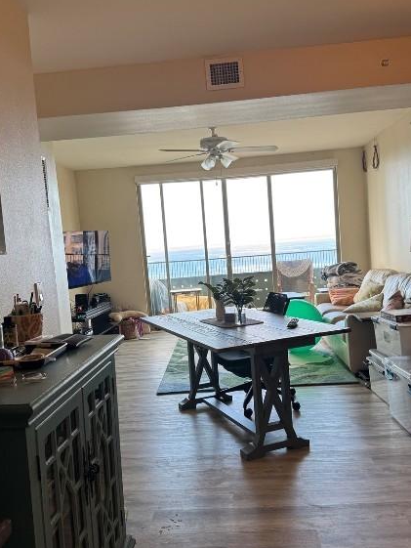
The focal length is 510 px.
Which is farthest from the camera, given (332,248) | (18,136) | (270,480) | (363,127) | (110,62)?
(332,248)

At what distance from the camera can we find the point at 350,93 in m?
3.67

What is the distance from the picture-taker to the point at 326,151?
8.45 meters

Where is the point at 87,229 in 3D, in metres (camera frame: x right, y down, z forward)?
(-2.04, -0.77, 8.82)

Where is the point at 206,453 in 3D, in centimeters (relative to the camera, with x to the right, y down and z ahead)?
(1, 119, 337)

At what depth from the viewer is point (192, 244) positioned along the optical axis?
29.1 feet

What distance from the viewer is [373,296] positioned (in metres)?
6.06

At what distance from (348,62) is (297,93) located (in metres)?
0.40

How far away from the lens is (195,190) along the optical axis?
8.76 m

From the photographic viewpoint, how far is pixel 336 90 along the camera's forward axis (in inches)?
140

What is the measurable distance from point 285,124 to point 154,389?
137 inches

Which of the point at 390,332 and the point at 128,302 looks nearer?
the point at 390,332

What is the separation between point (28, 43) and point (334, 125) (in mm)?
4587

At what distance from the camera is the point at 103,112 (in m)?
3.64

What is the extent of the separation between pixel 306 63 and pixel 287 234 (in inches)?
210

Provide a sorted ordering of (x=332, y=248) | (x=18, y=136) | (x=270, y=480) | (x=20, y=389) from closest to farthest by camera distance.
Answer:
(x=20, y=389) → (x=18, y=136) → (x=270, y=480) → (x=332, y=248)

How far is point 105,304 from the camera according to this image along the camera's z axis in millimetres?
7981

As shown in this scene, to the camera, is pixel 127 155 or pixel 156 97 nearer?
pixel 156 97

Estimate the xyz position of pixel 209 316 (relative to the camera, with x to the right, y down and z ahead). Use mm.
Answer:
(36, 392, 4642)

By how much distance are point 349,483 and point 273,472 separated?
451 millimetres

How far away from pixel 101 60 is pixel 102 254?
4413 mm

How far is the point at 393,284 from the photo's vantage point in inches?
222

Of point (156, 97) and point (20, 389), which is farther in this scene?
point (156, 97)
